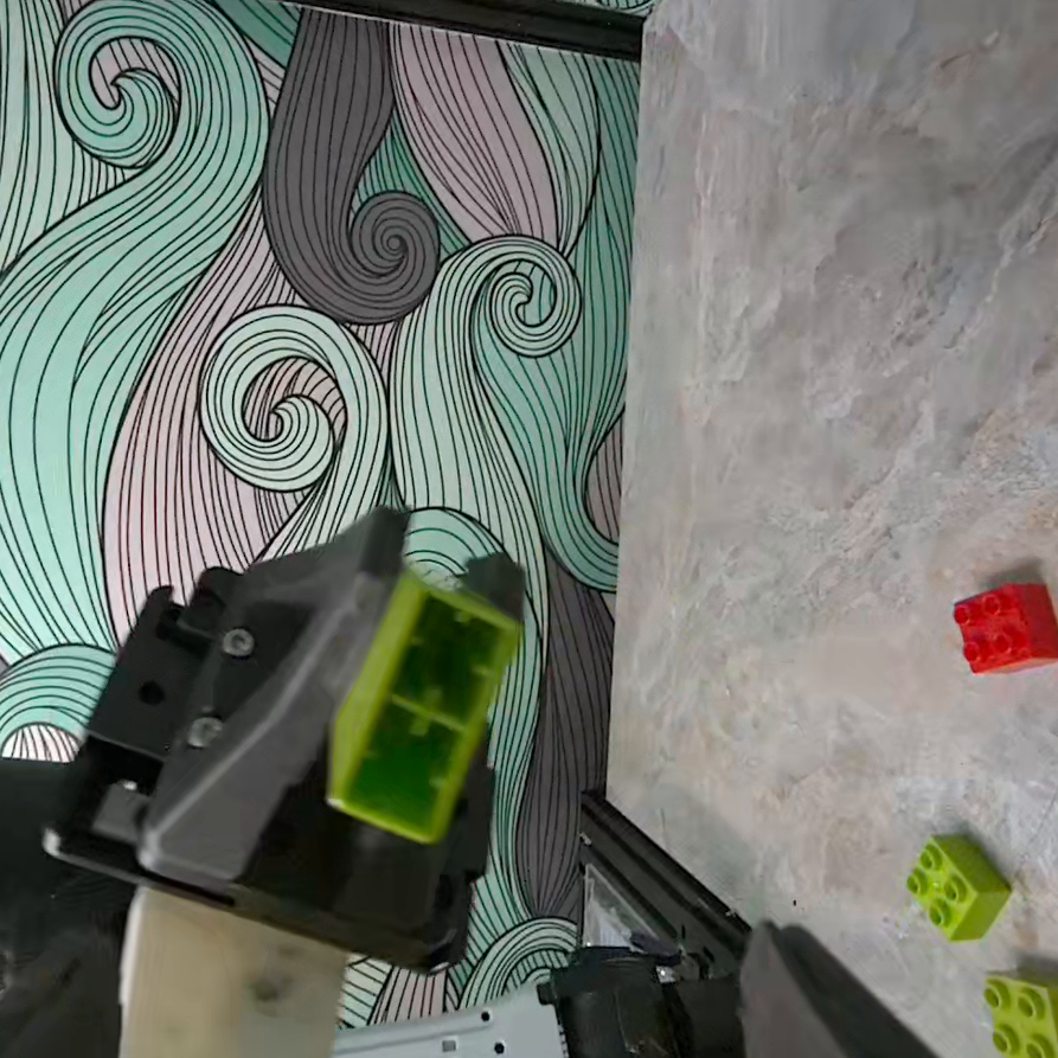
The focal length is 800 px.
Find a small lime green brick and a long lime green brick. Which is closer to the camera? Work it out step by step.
Small lime green brick: pixel (1044, 1030), depth ≈ 33.0 cm
Long lime green brick: pixel (411, 718), depth ≈ 12.8 cm
Comparison: 12.8 < 33.0
Closer: long lime green brick
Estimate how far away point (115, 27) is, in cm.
73.1
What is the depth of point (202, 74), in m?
0.747
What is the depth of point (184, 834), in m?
0.166
